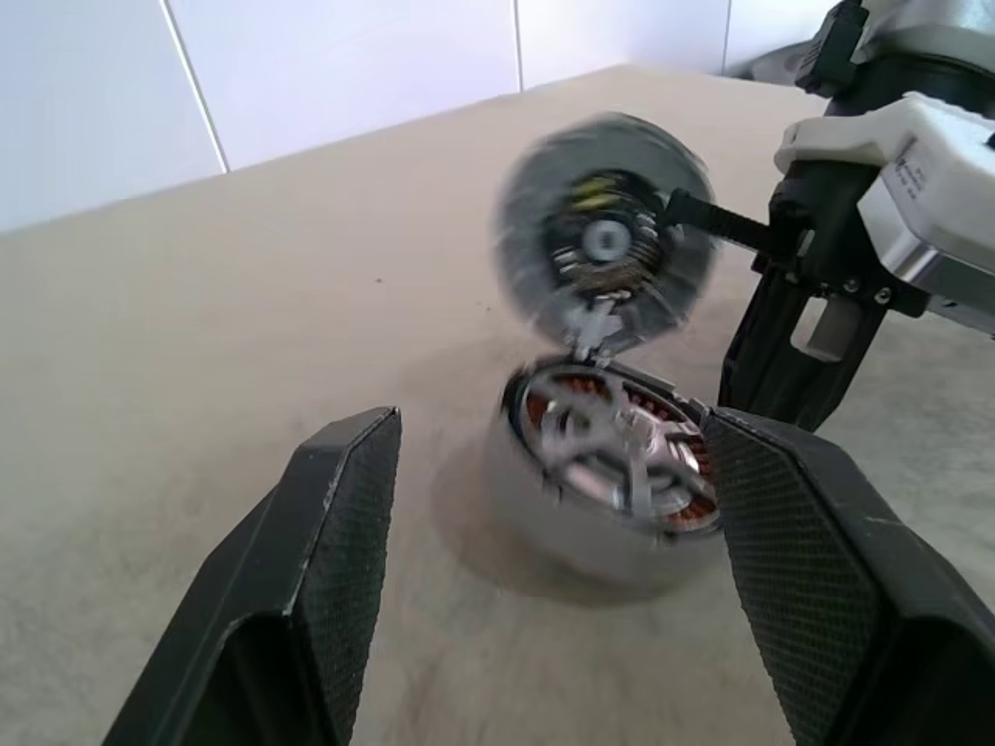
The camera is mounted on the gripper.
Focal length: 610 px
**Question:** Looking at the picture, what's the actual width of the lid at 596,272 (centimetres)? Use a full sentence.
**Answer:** The width across the lid at 596,272 works out to 7.5cm.

